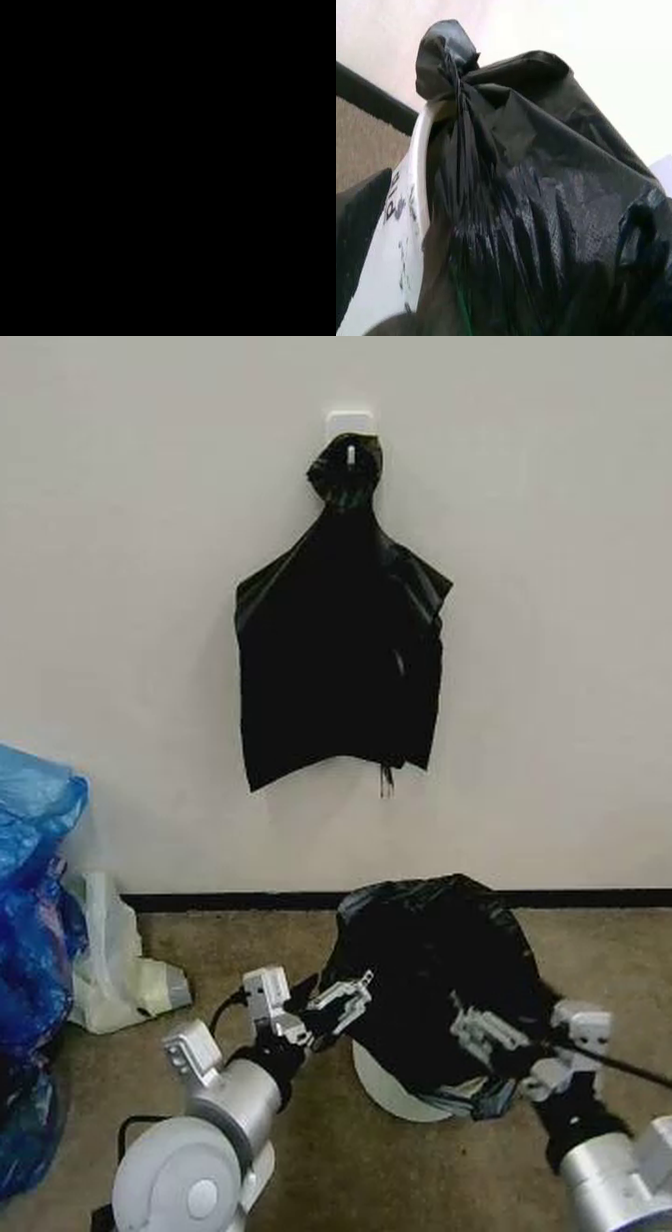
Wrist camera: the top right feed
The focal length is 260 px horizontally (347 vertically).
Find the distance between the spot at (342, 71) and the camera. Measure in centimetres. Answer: The distance from the camera to the spot at (342, 71) is 42.9 centimetres.
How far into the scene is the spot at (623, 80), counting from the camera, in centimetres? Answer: Measured from the camera, the spot at (623, 80) is 62.5 centimetres away.
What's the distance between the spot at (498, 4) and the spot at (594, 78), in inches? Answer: Measured in 3D, the distance from the spot at (498, 4) to the spot at (594, 78) is 11.0 inches.
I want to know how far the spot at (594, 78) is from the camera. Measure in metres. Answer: In camera coordinates, the spot at (594, 78) has a depth of 0.600 metres.
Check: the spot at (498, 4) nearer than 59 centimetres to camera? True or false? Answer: True.
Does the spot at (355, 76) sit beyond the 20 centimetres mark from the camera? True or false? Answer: True.
